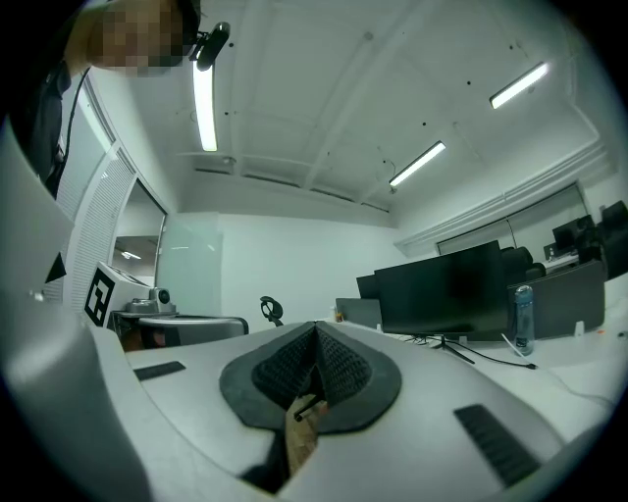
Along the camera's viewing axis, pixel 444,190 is 2.7 m out.
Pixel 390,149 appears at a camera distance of 2.5 m.
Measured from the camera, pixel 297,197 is 3.2 m away.
